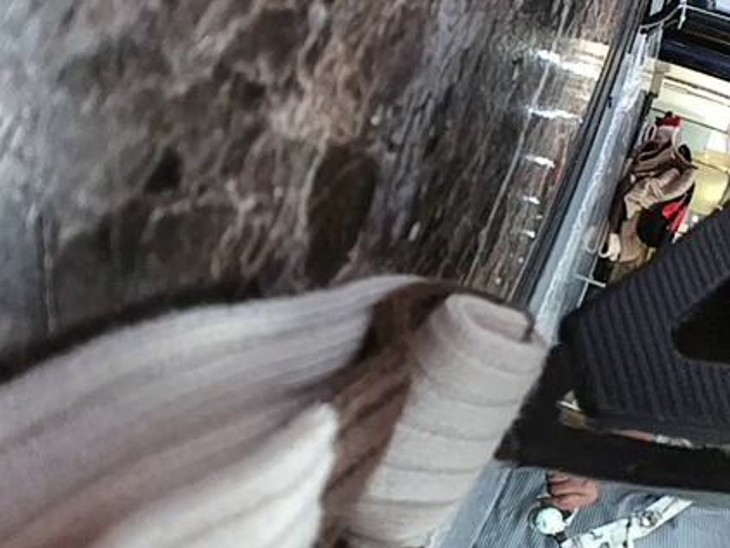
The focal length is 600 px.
(1) What's the distance from my viewpoint to the spot at pixel (441, 438)? A rough figure will do.
Solution: 8 cm
(2) what's the real distance the spot at pixel (611, 92) to the spot at pixel (7, 101)
A rough figure will do.
Solution: 32 cm
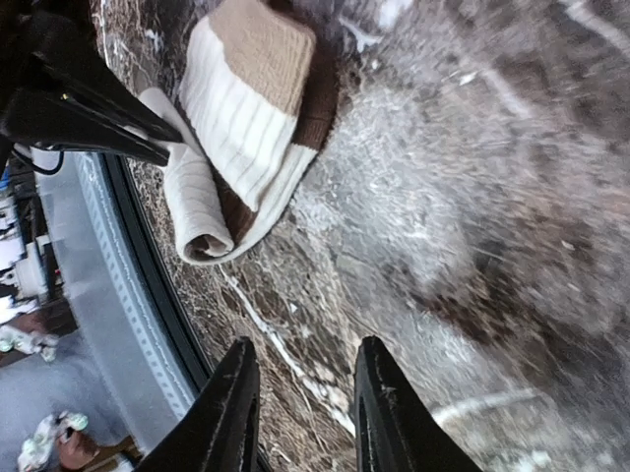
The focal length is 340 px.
(3) What's the distance from my viewpoint to the spot at pixel (491, 378)? A rough figure will do.
Solution: 9 cm
(4) what's the real distance the spot at pixel (254, 165) to the spot at pixel (491, 378)
A rough figure will do.
Solution: 11 cm
